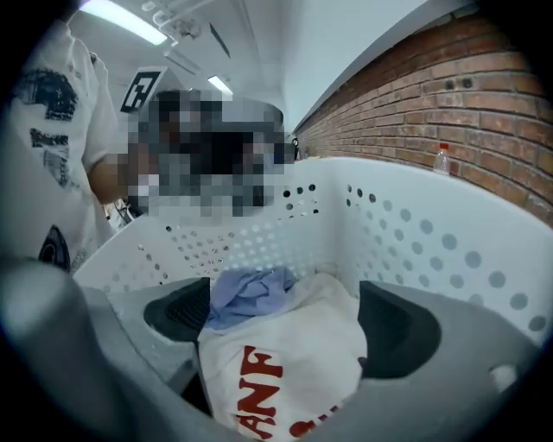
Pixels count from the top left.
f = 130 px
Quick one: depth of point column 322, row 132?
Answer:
Estimated at 147.6 cm.
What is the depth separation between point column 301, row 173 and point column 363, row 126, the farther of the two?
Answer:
Around 56.0 cm deeper.
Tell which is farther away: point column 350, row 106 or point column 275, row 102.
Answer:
I think point column 275, row 102.
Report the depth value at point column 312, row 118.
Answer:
Estimated at 169.0 cm.
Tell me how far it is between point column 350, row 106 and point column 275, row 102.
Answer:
Around 361.1 cm, point to point.
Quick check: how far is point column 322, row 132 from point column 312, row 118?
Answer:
I get 46.6 cm.
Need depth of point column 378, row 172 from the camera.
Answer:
Approximately 8.4 cm.
